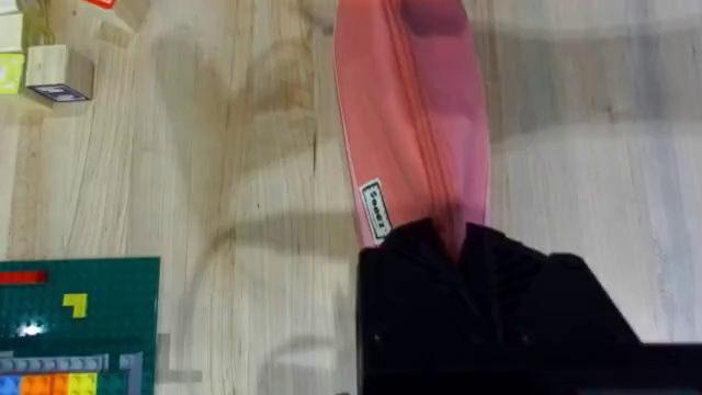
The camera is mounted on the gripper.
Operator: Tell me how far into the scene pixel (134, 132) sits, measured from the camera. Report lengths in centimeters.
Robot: 30.2 cm
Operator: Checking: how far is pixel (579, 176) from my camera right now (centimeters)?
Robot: 27.7 cm
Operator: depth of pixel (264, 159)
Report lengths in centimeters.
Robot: 29.2 cm
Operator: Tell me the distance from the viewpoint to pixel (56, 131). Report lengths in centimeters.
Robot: 30.6 cm
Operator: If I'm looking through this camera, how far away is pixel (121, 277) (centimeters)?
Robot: 28.3 cm
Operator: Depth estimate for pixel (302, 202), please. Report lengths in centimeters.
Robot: 28.6 cm
